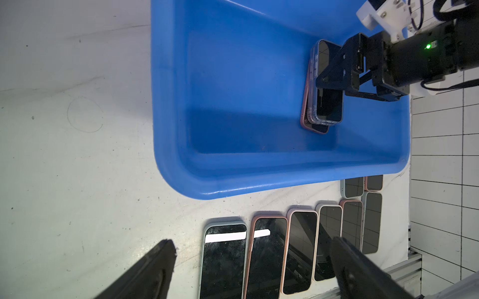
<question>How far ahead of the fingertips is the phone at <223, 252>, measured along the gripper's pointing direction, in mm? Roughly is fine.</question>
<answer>111 mm</answer>
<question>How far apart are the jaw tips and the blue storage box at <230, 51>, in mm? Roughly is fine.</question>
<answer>282 mm</answer>
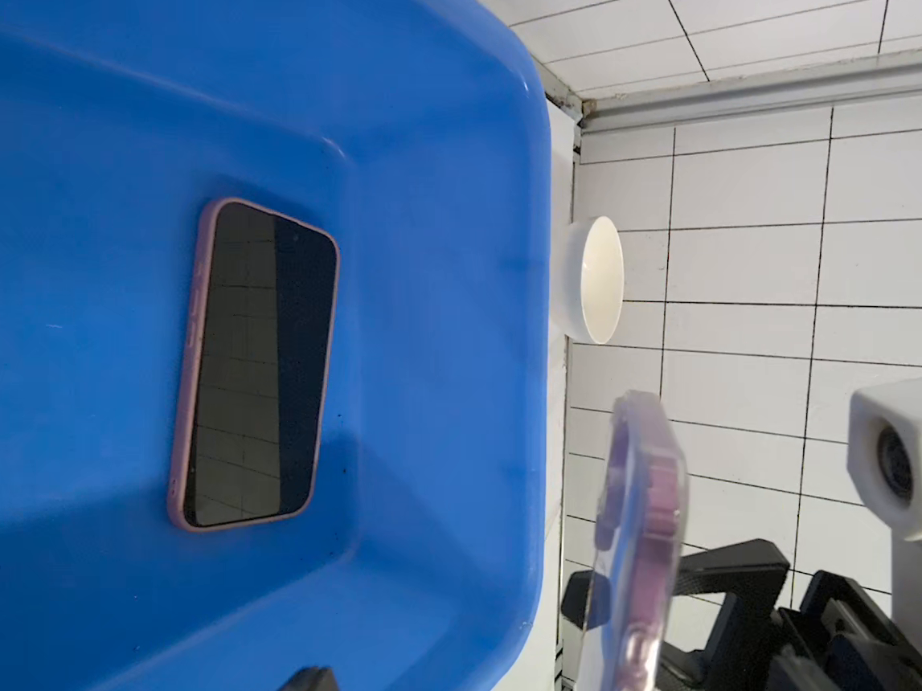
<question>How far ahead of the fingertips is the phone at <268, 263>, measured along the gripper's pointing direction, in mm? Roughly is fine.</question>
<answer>212 mm</answer>
